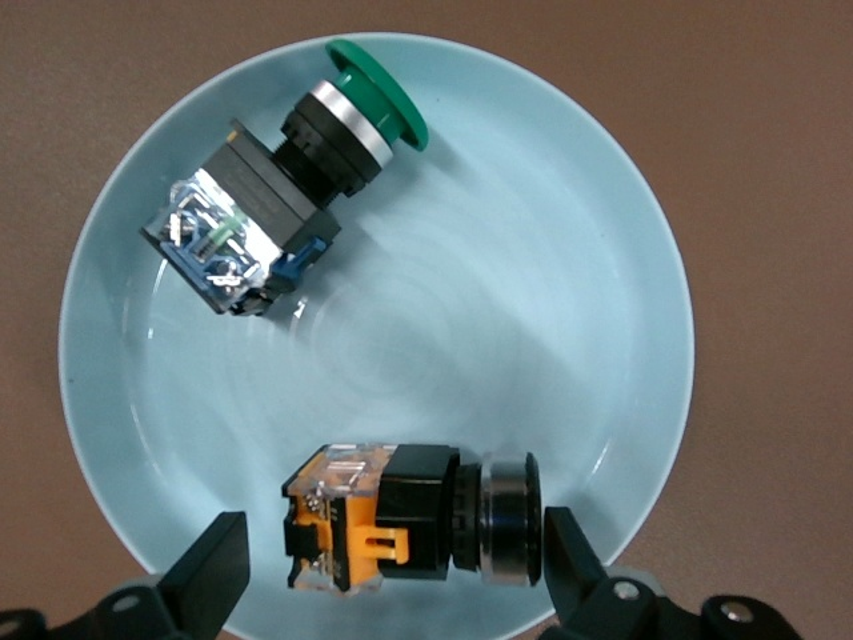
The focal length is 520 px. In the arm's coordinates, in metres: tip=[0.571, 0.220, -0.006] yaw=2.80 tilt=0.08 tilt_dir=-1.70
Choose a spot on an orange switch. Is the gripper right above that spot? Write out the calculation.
Orange switch: at (412, 518)
Where the gripper would land: (398, 521)
Offset right in the image ≈ 0.006 m
Offset up in the image ≈ 0.014 m
Image right, in the arm's axes = (cos(yaw), sin(yaw)) = (cos(2.80), sin(2.80)) = (-0.942, 0.335)
Image up, in the arm's axes = (-sin(yaw), cos(yaw)) = (-0.335, -0.942)
Move = offset right · image right + offset up · image up = 0.006 · (-0.942, 0.335) + 0.014 · (-0.335, -0.942) = (-0.010, -0.011) m
Target = tip + move = (0.571, 0.220) + (-0.010, -0.011) = (0.561, 0.209) m
Distance to move = √((-0.010)² + (-0.011)²) = 0.015 m
Lined up (within 0.02 m)? 0.015 < 0.02, so yes
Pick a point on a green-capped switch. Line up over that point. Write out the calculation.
Green-capped switch: at (273, 180)
Where the gripper would land: (398, 521)
Offset right in the image ≈ -0.031 m
Offset up in the image ≈ 0.104 m
Image right, in the arm's axes = (cos(yaw), sin(yaw)) = (cos(2.80), sin(2.80)) = (-0.942, 0.335)
Image up, in the arm's axes = (-sin(yaw), cos(yaw)) = (-0.335, -0.942)
Move = offset right · image right + offset up · image up = -0.031 · (-0.942, 0.335) + 0.104 · (-0.335, -0.942) = (-0.006, -0.108) m
Target = tip + move = (0.571, 0.220) + (-0.006, -0.108) = (0.565, 0.112) m
Distance to move = √((-0.006)² + (-0.108)²) = 0.108 m
Lined up to begin with (within 0.02 m)? 0.108 ≥ 0.02, so no
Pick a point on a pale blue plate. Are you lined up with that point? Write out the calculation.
Pale blue plate: at (640, 266)
Where the gripper would land: (398, 521)
Offset right in the image ≈ 0.077 m
Offset up in the image ≈ 0.079 m
Image right, in the arm's axes = (cos(yaw), sin(yaw)) = (cos(2.80), sin(2.80)) = (-0.942, 0.335)
Image up, in the arm's axes = (-sin(yaw), cos(yaw)) = (-0.335, -0.942)
Move = offset right · image right + offset up · image up = 0.077 · (-0.942, 0.335) + 0.079 · (-0.335, -0.942) = (-0.099, -0.049) m
Target = tip + move = (0.571, 0.220) + (-0.099, -0.049) = (0.472, 0.171) m
Distance to move = √((-0.099)² + (-0.049)²) = 0.110 m
Lined up (within 0.02 m)? 0.110 ≥ 0.02, so no
